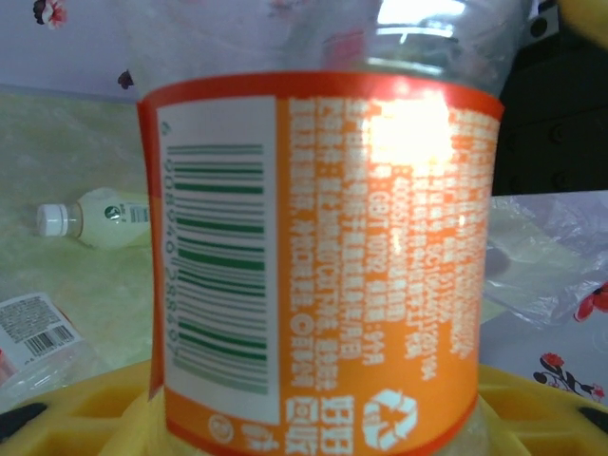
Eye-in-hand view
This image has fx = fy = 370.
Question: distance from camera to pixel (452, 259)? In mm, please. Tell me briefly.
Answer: Close to 61 millimeters.

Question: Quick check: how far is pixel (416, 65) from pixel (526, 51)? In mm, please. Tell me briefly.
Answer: Around 99 millimeters.

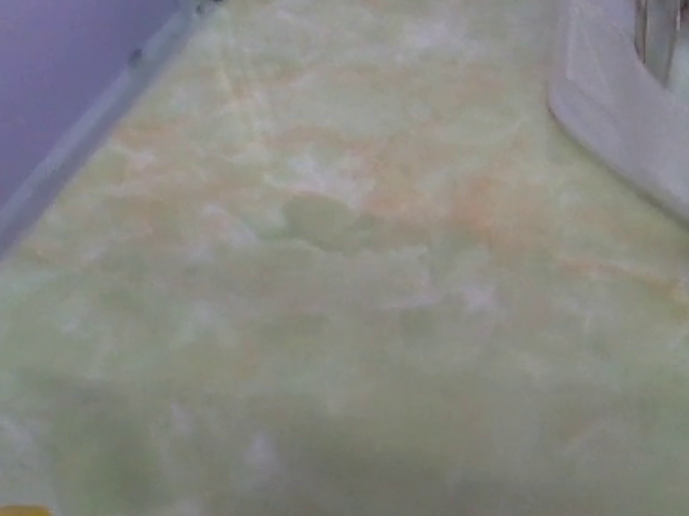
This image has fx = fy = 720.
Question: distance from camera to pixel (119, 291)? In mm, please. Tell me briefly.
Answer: Close to 264 millimeters.

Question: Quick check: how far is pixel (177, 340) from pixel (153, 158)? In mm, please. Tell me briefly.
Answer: Around 104 millimeters.

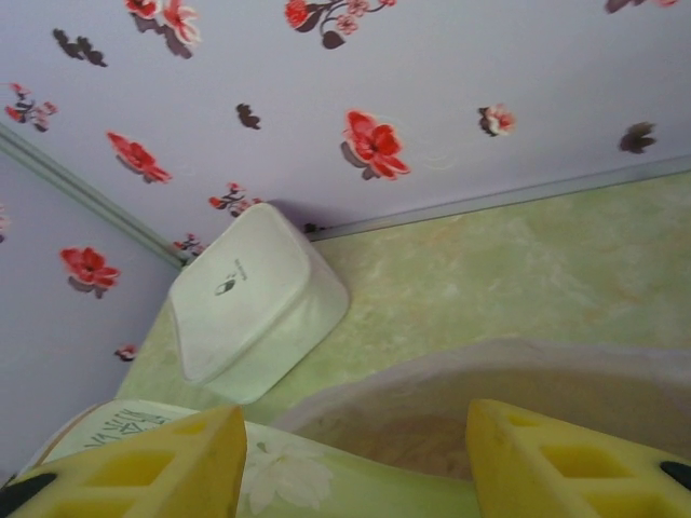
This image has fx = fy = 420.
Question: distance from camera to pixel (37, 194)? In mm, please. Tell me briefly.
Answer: Close to 774 millimeters.

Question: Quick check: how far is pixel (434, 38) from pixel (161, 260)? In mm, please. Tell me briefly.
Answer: Around 775 millimeters.

